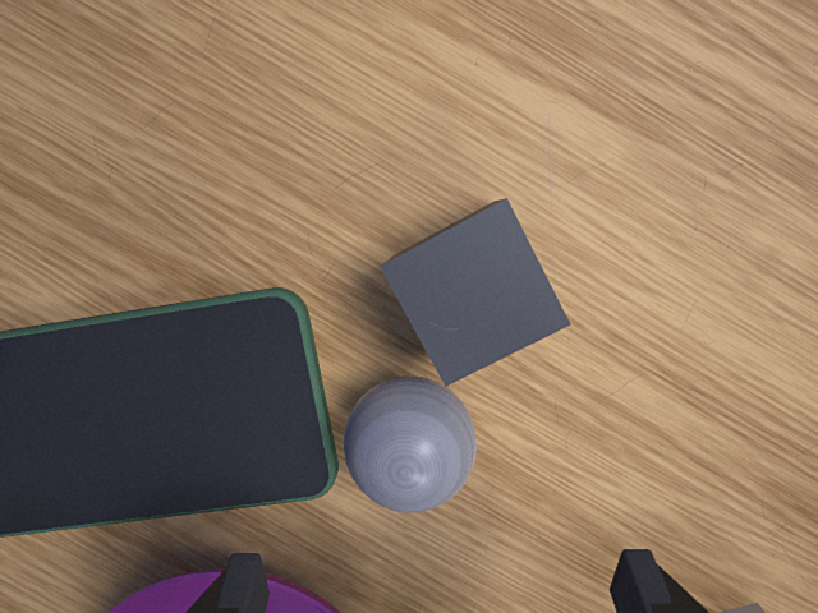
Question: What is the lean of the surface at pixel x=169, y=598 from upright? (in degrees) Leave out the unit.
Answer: 42

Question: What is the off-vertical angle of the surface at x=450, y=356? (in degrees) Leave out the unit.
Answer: 90

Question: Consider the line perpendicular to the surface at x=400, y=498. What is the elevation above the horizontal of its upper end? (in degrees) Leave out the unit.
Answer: 63

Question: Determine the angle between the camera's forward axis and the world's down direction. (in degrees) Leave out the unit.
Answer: 10

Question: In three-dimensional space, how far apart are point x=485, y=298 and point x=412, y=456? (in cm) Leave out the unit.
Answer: 5

